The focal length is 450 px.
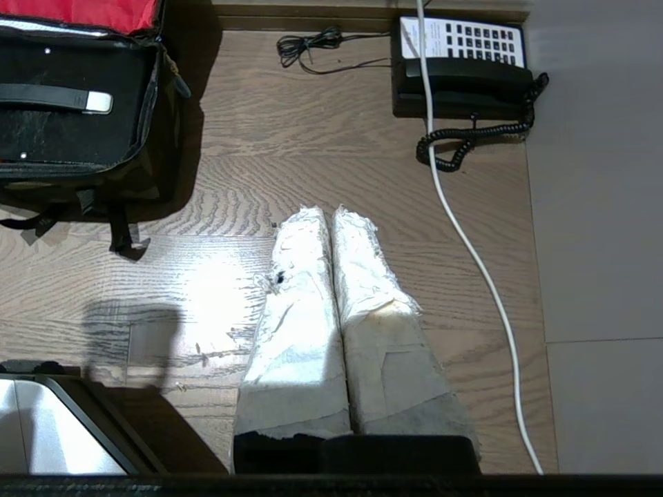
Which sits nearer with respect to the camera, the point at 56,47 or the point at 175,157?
the point at 56,47

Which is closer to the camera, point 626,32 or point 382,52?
point 626,32

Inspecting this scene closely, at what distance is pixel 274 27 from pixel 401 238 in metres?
0.42

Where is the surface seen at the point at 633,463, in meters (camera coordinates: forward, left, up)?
(0.507, -0.325, -0.233)

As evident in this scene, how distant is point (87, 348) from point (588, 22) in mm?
807

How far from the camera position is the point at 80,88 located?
0.54 m

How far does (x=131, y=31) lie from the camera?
1.807 feet

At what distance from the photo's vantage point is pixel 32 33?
21.36 inches

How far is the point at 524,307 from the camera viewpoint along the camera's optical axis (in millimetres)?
679

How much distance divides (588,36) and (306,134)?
0.40 m

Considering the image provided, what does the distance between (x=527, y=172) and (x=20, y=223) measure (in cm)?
78.2

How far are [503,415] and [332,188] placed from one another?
0.41 metres

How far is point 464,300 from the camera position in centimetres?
67.6

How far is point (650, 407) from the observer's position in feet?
1.59

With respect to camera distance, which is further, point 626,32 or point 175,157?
point 175,157

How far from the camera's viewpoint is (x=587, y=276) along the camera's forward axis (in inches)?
23.10

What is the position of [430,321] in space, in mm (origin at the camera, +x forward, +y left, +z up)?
(668, -143, -108)

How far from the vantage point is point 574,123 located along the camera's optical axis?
0.62 meters

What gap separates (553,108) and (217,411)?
64.8 centimetres

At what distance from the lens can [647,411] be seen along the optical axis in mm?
489

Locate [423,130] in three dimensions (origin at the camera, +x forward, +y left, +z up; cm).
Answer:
(74.4, -14.7, 19.2)
